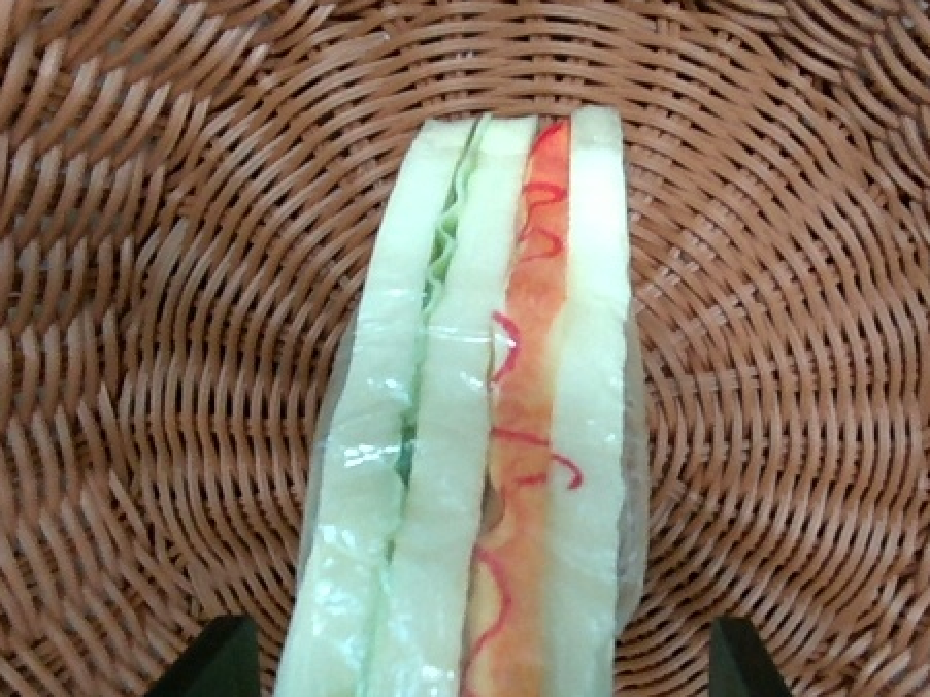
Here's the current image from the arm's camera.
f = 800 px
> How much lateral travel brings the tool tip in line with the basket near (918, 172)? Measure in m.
right: 0.102m
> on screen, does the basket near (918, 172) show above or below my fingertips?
above
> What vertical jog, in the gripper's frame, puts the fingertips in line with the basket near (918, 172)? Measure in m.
up: 0.096m
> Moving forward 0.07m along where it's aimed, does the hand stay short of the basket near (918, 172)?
no
